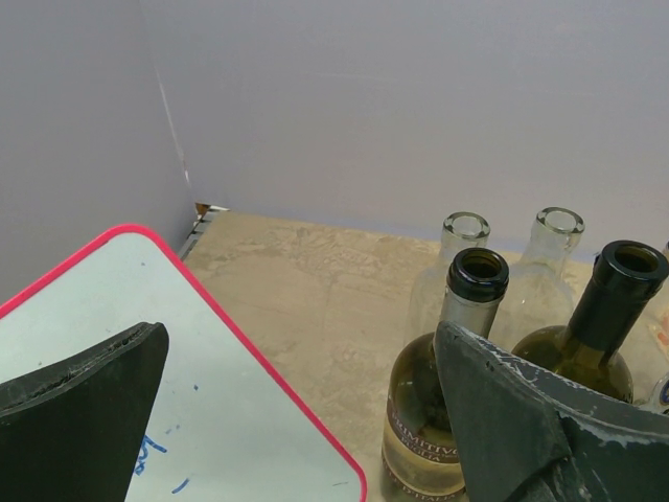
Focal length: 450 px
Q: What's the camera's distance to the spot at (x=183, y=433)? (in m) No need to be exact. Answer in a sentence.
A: The depth at the spot at (x=183, y=433) is 0.30 metres.
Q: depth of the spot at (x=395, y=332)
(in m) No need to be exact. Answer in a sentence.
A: The depth at the spot at (x=395, y=332) is 0.55 metres.
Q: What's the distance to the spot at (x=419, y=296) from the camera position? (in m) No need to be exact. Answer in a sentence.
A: Relative to the camera, the spot at (x=419, y=296) sits at a depth of 0.54 metres.
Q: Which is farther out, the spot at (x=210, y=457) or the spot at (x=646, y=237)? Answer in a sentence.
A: Comparing the spot at (x=646, y=237) and the spot at (x=210, y=457), the more distant object is the spot at (x=646, y=237).
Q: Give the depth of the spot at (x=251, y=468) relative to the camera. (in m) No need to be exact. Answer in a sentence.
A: The camera's distance to the spot at (x=251, y=468) comes out to 0.32 metres.
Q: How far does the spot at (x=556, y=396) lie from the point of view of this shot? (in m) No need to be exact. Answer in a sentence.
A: From the look of it, the spot at (x=556, y=396) is 0.08 metres from the camera.
